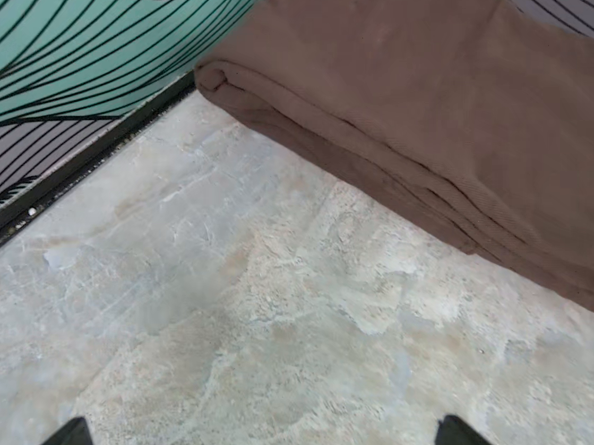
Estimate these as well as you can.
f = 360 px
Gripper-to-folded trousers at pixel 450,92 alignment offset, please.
Right by 14.8 centimeters, up by 5.1 centimeters.
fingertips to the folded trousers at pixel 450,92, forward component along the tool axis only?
About 22.6 centimeters.
